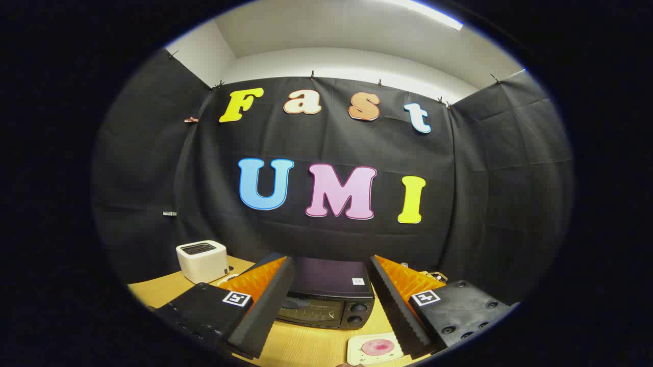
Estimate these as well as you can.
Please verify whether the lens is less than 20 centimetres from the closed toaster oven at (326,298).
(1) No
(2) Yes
1

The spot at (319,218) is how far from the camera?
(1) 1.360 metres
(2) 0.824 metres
2

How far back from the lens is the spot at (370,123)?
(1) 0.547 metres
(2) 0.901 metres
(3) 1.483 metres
2

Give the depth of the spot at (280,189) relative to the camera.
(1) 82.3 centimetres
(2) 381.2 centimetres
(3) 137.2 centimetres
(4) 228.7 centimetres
1

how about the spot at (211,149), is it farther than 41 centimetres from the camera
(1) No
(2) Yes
2

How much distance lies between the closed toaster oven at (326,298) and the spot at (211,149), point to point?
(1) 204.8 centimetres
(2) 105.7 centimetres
2

